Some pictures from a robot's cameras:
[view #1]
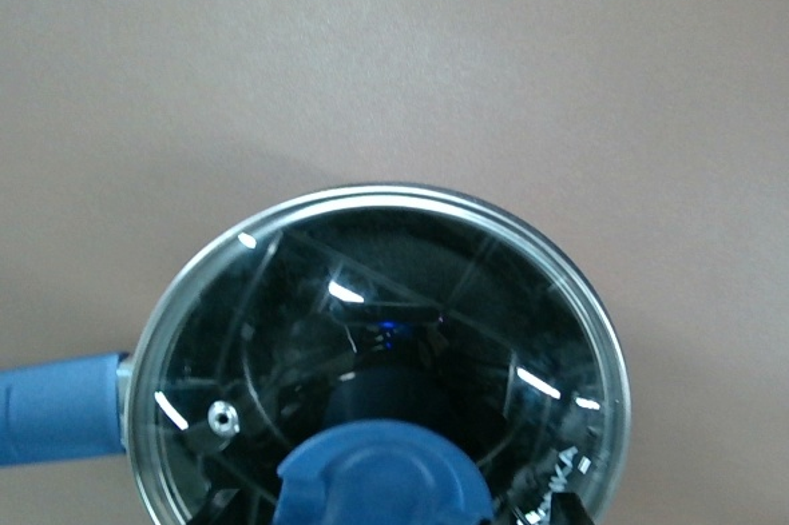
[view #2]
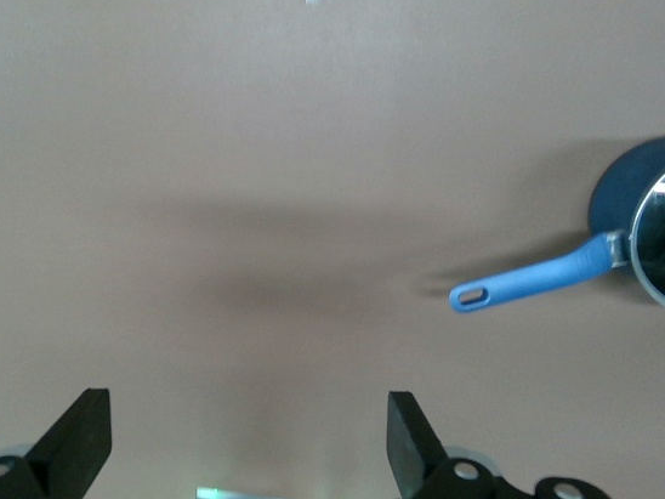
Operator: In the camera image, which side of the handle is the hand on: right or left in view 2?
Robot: Left
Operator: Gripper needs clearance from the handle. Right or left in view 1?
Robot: Right
